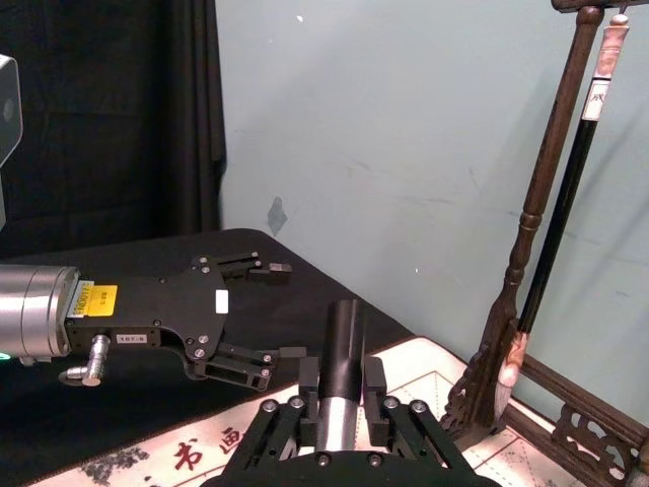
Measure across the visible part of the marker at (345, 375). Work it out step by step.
Actual size ≈ 1.7 cm
Endpoints: (320, 374), (362, 376)
Size in the image = √((362 - 320)² + (376 - 374)²) = 42 px
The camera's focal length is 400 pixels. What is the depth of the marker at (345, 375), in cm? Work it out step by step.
Distance = focal length × actual size / size in the image = 400 × 1.7 / 42 = 16.2 cm
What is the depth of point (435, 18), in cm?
41.9
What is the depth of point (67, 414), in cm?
33.3
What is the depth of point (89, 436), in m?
0.314
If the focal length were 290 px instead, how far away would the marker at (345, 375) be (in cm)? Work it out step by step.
Distance = focal length × actual size / size in the image = 290 × 1.7 / 42 = 11.7 cm
